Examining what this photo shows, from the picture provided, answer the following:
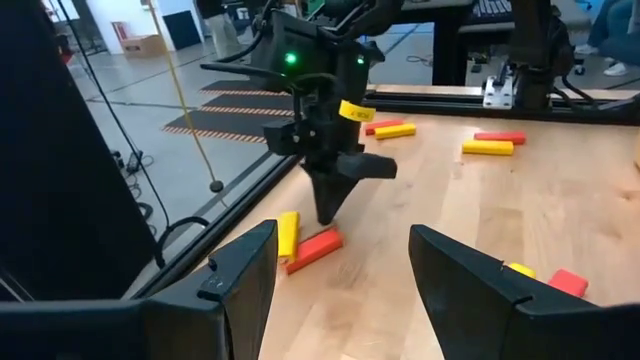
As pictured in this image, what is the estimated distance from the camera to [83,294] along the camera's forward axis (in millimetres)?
1245

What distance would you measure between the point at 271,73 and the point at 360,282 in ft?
0.76

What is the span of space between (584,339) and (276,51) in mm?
308

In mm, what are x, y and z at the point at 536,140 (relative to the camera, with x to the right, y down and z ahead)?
(360, -72, 540)

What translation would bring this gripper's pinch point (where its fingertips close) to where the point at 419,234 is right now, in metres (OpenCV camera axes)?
(0.019, -0.003, -0.011)

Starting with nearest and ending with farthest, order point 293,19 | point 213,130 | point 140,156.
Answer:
point 293,19, point 140,156, point 213,130

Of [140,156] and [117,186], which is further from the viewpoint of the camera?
[140,156]

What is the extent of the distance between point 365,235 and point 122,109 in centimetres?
430.2

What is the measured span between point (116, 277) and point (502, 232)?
60.02 inches

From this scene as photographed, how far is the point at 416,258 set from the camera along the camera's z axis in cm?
10.1

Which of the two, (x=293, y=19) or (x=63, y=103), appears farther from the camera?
(x=63, y=103)

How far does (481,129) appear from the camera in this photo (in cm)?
59.5

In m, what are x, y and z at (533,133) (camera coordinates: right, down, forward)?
(0.368, -0.087, 0.560)

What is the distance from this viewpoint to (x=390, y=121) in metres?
0.65

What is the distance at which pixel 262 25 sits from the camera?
31.3cm

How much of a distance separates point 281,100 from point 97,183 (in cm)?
231.7

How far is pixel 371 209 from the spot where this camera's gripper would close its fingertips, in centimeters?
34.1

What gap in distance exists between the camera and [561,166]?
0.47 m

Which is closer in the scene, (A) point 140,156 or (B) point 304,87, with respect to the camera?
(B) point 304,87

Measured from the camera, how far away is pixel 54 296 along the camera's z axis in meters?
1.16

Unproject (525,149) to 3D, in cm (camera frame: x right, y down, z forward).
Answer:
(32.9, -5.5, 52.1)

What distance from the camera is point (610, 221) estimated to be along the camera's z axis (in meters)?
0.37

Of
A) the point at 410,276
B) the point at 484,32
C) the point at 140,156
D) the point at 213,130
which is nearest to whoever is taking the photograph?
the point at 410,276

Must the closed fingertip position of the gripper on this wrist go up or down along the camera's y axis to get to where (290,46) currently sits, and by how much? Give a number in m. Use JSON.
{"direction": "up", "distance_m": 0.150}

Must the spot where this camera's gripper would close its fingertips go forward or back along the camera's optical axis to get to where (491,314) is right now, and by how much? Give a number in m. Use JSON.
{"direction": "back", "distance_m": 0.044}

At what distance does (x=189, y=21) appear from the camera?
5821 mm

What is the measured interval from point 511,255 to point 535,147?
0.26 m
